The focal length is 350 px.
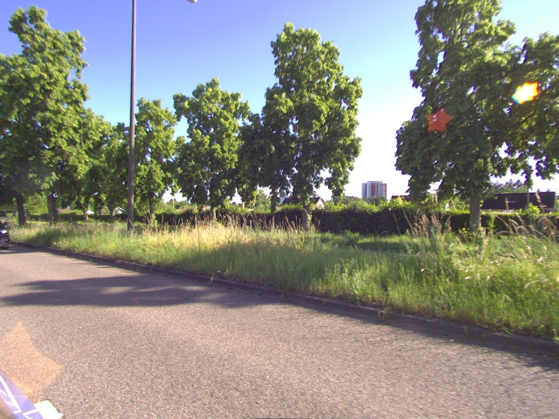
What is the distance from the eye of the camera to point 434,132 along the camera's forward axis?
17.9 meters

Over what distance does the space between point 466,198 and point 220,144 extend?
21352 mm

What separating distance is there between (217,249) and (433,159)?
13.3 m

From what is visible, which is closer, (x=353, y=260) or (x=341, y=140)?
(x=353, y=260)

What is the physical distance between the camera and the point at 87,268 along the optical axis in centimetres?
1017

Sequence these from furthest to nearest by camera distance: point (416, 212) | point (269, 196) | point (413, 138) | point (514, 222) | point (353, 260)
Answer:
1. point (269, 196)
2. point (416, 212)
3. point (514, 222)
4. point (413, 138)
5. point (353, 260)

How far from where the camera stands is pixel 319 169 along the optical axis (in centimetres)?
2948

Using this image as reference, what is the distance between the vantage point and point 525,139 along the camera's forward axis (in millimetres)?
19648

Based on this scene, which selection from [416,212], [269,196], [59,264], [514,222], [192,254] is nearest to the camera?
[192,254]

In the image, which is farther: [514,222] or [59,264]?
[514,222]

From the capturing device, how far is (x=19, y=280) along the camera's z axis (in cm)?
829

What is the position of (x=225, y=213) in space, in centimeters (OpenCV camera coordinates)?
(-589, 40, 3799)

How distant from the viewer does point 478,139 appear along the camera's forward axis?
16.4 metres

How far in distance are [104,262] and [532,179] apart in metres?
20.3

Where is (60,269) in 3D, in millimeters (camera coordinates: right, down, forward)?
(-6282, 1670, 9996)

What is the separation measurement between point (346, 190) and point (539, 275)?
23.2 metres

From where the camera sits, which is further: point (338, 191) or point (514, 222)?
point (338, 191)

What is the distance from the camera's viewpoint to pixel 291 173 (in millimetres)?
24395

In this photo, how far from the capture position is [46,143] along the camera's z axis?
70.6 feet

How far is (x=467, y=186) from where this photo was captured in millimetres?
18002

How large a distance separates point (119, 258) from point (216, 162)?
22.8 meters

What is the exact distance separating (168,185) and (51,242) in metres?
30.5

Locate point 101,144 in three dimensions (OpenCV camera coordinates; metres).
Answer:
(-12.06, -4.31, 23.52)
